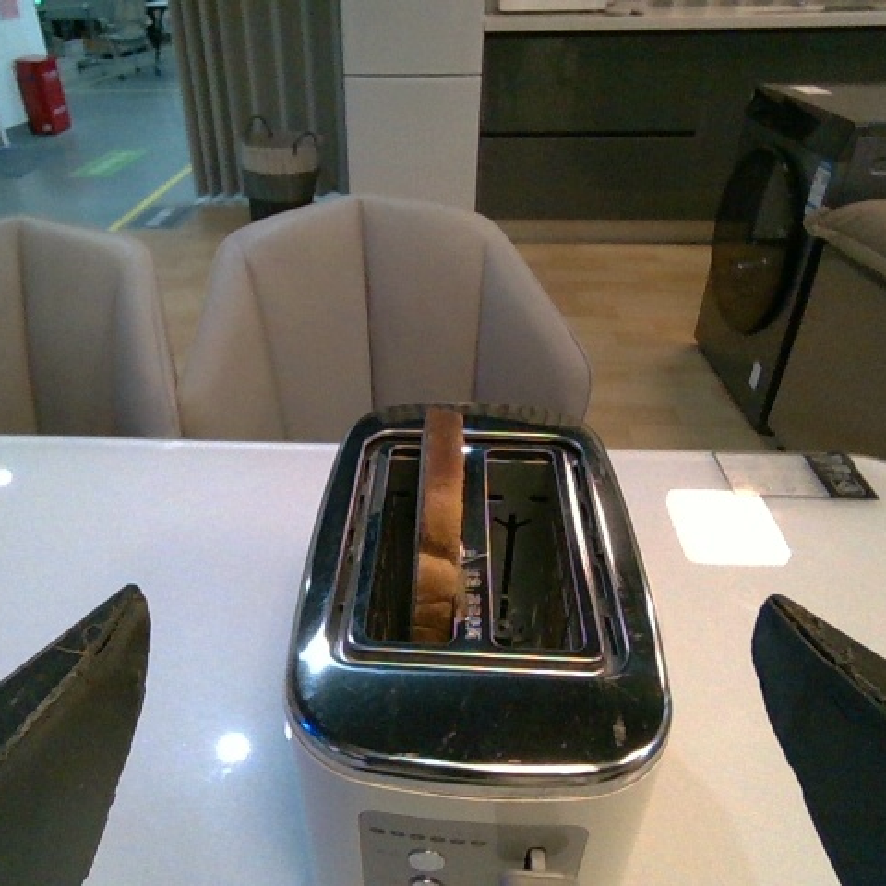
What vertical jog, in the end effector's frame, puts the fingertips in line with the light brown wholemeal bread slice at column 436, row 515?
11.1 cm down
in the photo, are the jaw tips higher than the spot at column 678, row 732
yes
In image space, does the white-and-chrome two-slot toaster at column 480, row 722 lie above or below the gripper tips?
below
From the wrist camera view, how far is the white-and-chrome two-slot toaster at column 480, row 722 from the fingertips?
18.2 cm
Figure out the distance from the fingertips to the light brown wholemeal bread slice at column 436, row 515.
21.4 cm
